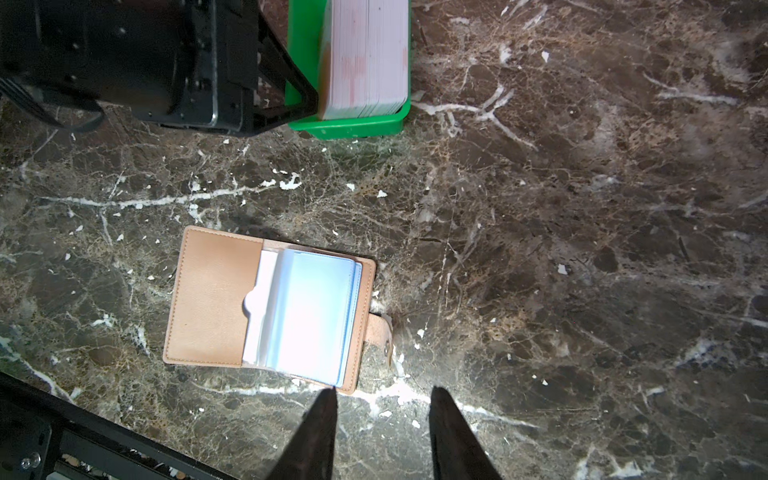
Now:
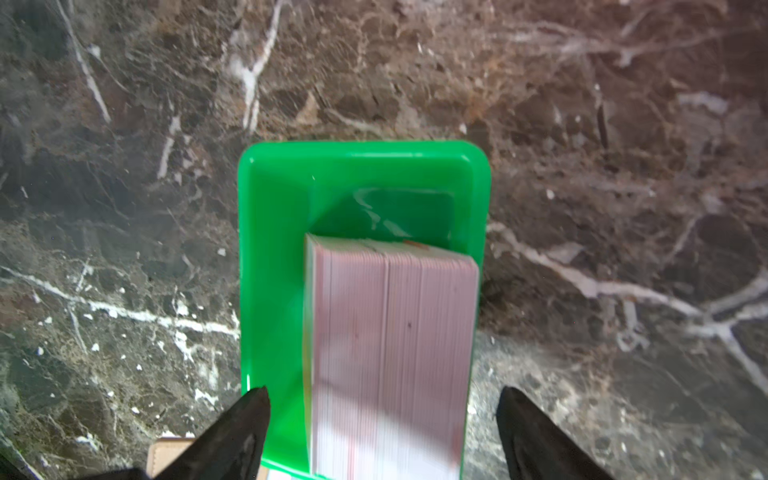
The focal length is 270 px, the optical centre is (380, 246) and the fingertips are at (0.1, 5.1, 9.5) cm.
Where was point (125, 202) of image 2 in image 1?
[157, 125]
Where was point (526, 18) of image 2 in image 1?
out of view
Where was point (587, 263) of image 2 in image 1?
[428, 98]
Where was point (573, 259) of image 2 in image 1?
[421, 98]
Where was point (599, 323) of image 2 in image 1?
[438, 126]
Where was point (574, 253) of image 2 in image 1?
[421, 95]
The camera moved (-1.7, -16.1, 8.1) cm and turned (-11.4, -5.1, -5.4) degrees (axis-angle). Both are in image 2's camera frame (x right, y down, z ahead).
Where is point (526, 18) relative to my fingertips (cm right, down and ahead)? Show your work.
In image 1: out of view, so can't triangulate
Estimated depth ≈ 11.3 cm
Right of the camera ≈ 6.2 cm
Down from the camera ≈ -9.0 cm
Offset = (right, down, depth) − fingertips = (6.2, -9.0, 11.3) − (0.1, 5.1, 9.5) = (6.1, -14.1, 1.8) cm
Would the fingertips close on that exact spot? no
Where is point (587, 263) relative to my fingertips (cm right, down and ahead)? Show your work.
In image 1: (428, 98)
Lens distortion: small, but non-square pixels can throw off triangulation
Estimated depth ≈ 11.6 cm
Right of the camera = (x − centre x) × depth / focal length = (587 − 380) × 11.6 / 270 = 8.9 cm
Down from the camera = (y − centre y) × depth / focal length = (263 − 246) × 11.6 / 270 = 0.7 cm
Offset = (right, down, depth) − fingertips = (8.9, 0.7, 11.6) − (0.1, 5.1, 9.5) = (8.8, -4.4, 2.1) cm
Would the fingertips close on that exact spot? no
